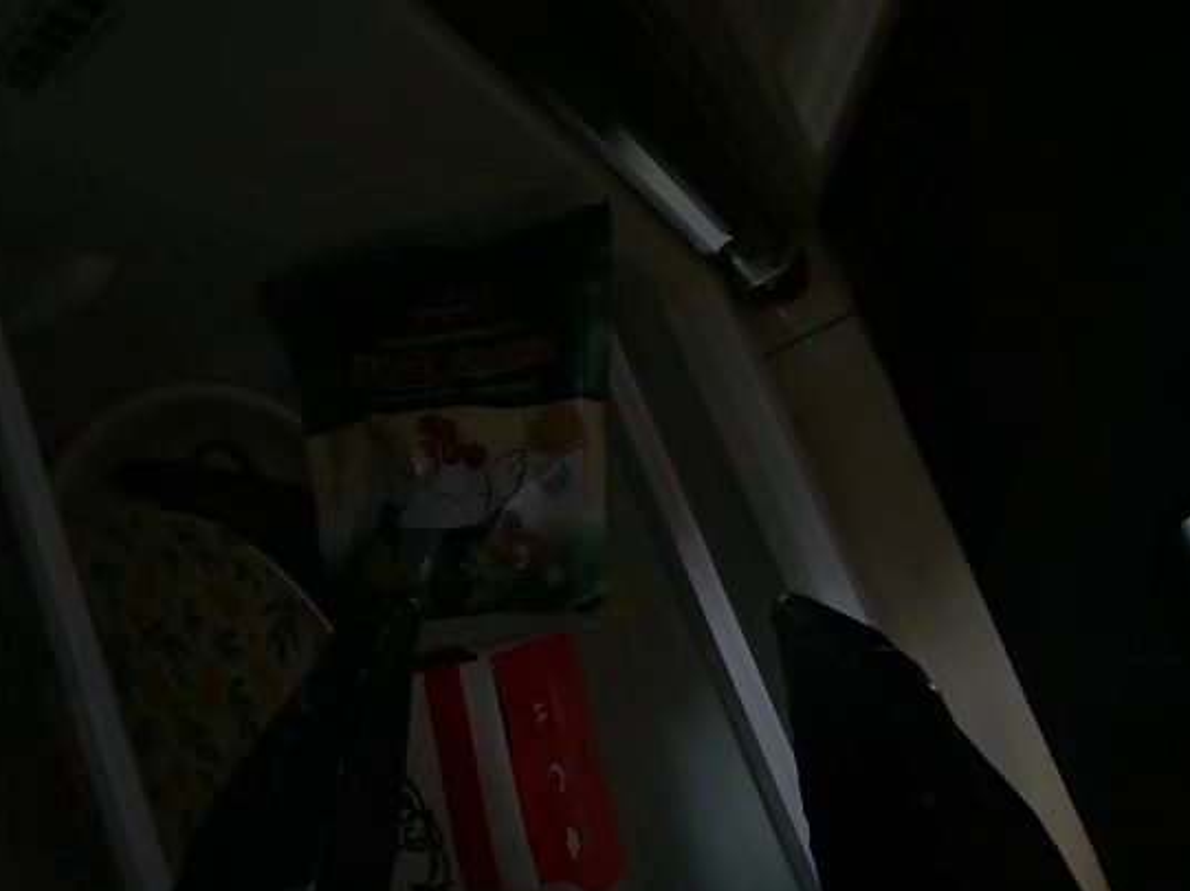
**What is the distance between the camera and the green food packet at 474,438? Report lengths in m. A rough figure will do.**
0.33

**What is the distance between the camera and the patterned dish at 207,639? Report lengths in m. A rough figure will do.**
0.32

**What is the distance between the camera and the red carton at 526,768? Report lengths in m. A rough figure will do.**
0.32

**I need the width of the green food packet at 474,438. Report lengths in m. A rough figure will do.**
0.11

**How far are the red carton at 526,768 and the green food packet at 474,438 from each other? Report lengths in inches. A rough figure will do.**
5

